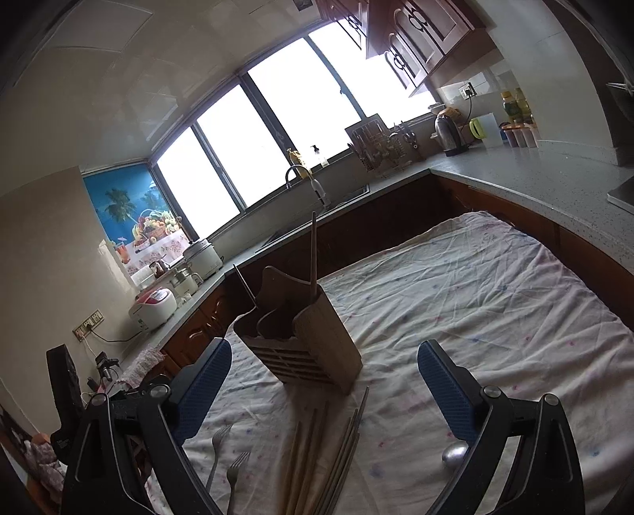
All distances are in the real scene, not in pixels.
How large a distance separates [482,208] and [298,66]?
1896mm

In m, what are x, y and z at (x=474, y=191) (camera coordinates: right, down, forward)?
(0.502, -0.263, 0.660)

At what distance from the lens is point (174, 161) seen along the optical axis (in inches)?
79.37

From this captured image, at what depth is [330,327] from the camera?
0.302 m

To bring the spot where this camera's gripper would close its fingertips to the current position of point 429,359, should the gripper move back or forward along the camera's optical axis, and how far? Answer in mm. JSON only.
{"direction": "back", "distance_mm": 30}

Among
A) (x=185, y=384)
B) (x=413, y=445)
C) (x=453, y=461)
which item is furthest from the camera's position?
(x=413, y=445)

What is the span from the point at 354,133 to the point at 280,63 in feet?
3.491

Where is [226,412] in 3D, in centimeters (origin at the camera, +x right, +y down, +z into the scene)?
(-18.0, 26.6, 38.0)

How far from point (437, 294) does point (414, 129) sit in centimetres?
151.4

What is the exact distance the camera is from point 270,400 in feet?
1.198

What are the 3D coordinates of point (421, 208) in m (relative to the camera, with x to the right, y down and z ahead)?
(0.526, -0.332, 1.185)

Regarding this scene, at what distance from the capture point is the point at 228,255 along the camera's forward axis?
7.259ft

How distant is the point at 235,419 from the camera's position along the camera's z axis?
0.353 metres

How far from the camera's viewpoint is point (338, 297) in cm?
55.7

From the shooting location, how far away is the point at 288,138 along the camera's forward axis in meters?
1.810

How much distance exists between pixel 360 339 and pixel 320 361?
0.127m

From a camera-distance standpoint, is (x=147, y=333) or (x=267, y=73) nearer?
(x=147, y=333)

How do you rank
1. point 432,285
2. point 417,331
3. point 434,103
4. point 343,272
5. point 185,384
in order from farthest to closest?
point 434,103 > point 343,272 > point 432,285 > point 417,331 > point 185,384

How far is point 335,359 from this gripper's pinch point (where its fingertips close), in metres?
0.187

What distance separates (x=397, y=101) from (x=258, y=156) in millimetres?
1279

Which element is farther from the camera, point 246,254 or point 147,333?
point 246,254

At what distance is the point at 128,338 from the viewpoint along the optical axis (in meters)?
1.201

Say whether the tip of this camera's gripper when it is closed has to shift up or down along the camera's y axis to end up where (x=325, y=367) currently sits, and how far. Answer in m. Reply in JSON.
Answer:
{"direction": "down", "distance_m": 0.082}

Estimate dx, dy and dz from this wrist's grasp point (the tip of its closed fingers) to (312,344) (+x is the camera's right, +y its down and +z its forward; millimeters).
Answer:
(-13, 48, 147)

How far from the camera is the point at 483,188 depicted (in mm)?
563

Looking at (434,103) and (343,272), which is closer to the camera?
(343,272)

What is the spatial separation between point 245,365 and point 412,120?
1834 millimetres
